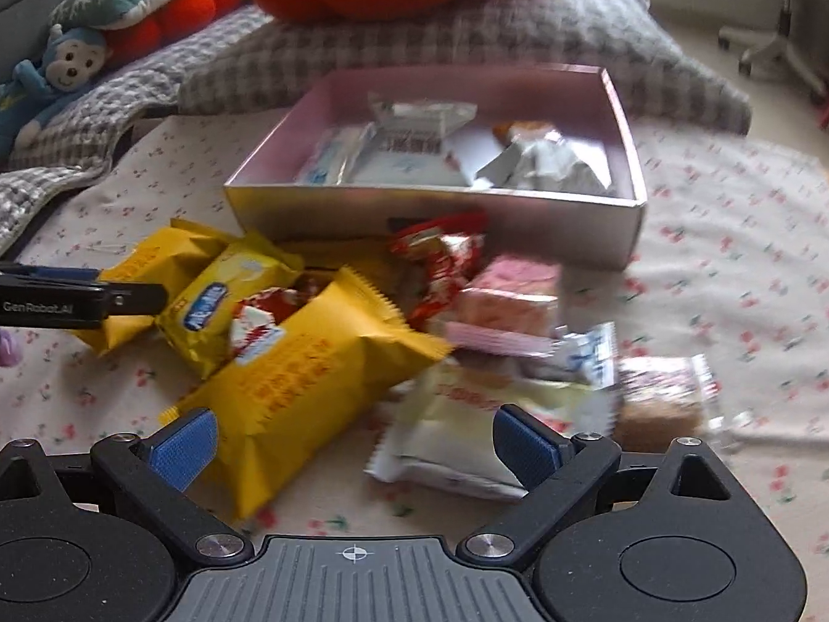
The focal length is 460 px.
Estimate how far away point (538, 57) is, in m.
0.356
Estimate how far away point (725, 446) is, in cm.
15.0
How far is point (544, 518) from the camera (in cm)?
6.2
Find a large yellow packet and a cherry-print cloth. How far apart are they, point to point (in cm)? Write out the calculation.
Large yellow packet: pixel (346, 348), depth ≈ 18.3 cm
Cherry-print cloth: pixel (737, 273), depth ≈ 20.7 cm
Offset across the image ≈ 23.6 cm
Depth offset = 20.7 - 18.3 = 2.4 cm
Straight-line distance = √(offset across the image² + depth offset²) = √(23.6² + 2.4²) = 23.7 cm
